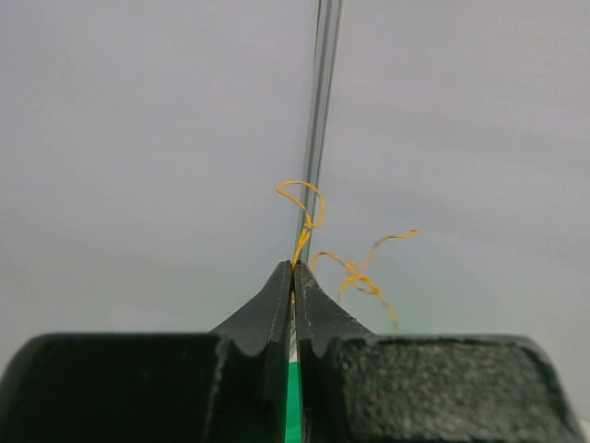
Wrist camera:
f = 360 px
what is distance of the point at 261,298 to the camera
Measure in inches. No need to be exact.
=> approximately 4 inches
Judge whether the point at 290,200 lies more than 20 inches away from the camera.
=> yes
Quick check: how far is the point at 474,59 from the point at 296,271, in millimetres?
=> approximately 623 millimetres
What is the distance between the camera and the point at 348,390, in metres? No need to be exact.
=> approximately 0.03 metres
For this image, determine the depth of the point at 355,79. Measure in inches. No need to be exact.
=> approximately 27 inches
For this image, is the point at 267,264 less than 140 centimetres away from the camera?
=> yes
